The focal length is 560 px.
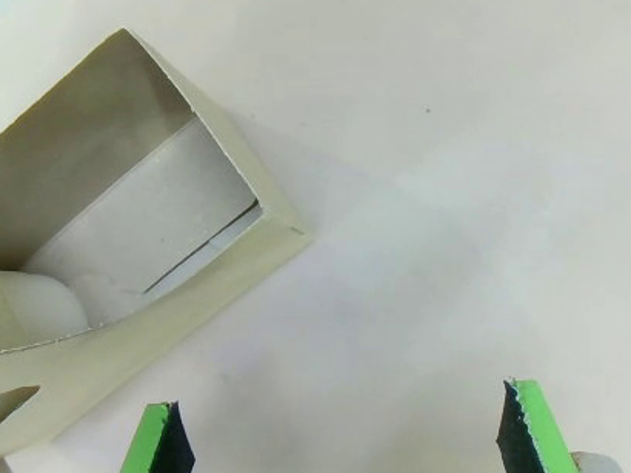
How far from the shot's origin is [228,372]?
244 millimetres

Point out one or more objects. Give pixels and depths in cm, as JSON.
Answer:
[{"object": "small brown cardboard carrier", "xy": [71, 265], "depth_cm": 26.4}]

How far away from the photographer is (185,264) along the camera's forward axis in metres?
0.255

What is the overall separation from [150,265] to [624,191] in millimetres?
223

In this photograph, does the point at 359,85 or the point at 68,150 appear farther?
the point at 359,85

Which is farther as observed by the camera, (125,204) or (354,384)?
(125,204)

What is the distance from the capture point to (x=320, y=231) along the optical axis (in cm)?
24.6

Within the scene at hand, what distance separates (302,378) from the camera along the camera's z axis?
23.9cm

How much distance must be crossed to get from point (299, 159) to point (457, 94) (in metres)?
0.079

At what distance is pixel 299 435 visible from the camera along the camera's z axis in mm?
235

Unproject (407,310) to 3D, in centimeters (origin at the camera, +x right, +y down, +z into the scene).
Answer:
(3.9, 3.2, 23.6)

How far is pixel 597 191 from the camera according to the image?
0.229m

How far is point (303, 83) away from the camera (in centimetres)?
25.7

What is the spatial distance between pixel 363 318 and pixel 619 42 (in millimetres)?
184

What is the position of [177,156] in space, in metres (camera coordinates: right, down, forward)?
(-0.066, -0.039, 0.262)

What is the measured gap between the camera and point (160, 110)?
0.236m

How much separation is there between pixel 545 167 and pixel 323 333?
0.123 metres

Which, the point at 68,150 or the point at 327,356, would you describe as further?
the point at 327,356
